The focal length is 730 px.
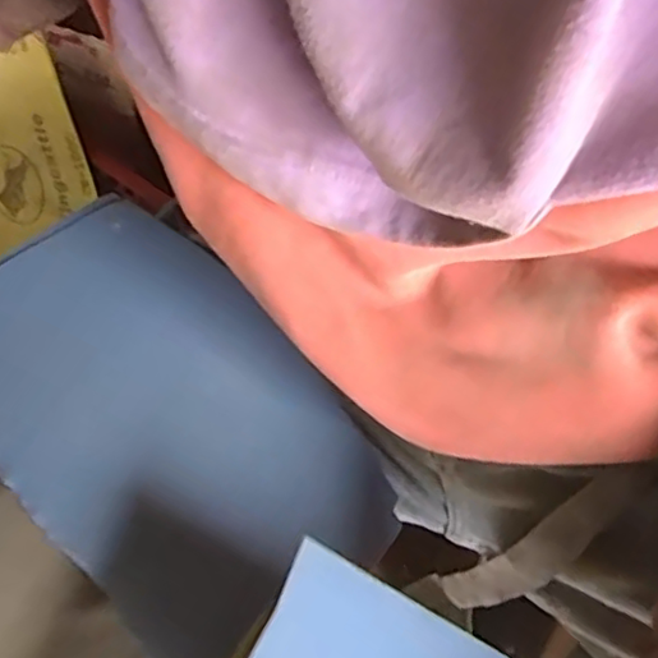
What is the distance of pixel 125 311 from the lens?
34.6 centimetres

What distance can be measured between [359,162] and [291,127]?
0.029 m

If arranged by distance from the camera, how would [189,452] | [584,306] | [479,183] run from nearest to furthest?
[479,183] < [584,306] < [189,452]

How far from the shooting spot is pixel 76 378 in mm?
317

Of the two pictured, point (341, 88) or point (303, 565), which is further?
point (303, 565)

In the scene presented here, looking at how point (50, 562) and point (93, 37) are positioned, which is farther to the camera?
point (93, 37)

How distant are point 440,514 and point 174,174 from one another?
224mm

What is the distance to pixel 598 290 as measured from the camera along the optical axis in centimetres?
26.5

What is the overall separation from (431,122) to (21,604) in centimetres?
21.4

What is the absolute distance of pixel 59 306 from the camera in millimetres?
344

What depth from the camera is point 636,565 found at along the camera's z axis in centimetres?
31.8

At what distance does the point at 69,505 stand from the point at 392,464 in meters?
0.164

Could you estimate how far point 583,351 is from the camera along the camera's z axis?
0.269 meters

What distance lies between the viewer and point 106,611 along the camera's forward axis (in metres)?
0.271

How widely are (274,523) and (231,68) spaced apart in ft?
0.601

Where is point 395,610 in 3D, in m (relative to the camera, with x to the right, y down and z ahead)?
(0.021, 0.089, 0.230)

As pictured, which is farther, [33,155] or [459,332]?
[33,155]

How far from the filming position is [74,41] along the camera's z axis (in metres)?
0.547

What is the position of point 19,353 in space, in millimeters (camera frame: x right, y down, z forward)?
(-132, 10, 325)

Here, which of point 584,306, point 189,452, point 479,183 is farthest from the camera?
point 189,452

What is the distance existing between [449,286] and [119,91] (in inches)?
15.19

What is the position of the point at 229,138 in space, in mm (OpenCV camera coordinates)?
(-32, -62, 239)

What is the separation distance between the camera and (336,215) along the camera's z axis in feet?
0.872
